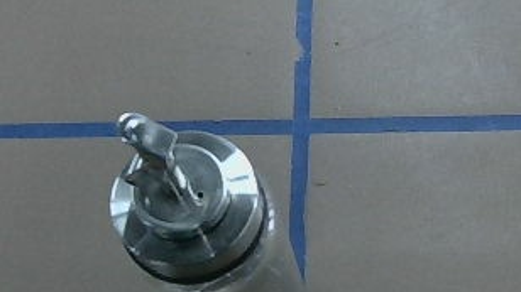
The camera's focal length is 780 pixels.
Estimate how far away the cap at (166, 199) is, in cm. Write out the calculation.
Physical size ≈ 5.2 cm
Edges: (112, 194), (264, 208)
Size in the image = √((264 − 112)² + (208 − 194)²) = 153 px
Distance = focal length × physical size ÷ size in the image = 780 × 5.2 ÷ 153 = 26.5 cm
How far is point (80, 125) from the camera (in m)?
0.472
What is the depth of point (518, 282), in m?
0.419
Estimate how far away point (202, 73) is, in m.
0.481
